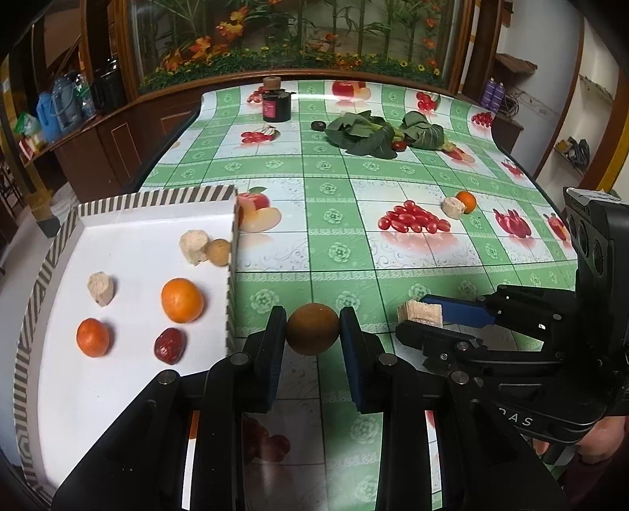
### how much behind the spot at x=243, y=365 is the spot at x=401, y=309
Reply in plain English.
by 8.0 cm

### Which of the spot at x=249, y=135 and the spot at x=193, y=307 is at the greater distance from the camera? Reply in plain English.
It would be the spot at x=249, y=135.

### Camera-to-spot at x=290, y=72 range? Reply in plain English.
90.4 cm, roughly.

### what's the real distance the spot at x=208, y=333 to the spot at x=401, y=309
Reply in plain English.
Around 14.1 cm.

### From the camera's viewpoint, is the spot at x=208, y=333 closer in than the spot at x=300, y=410?
Nope.

### What's the distance between the spot at x=193, y=307 and the spot at x=249, y=135? Reply in plain English.
Estimated: 33.2 cm.

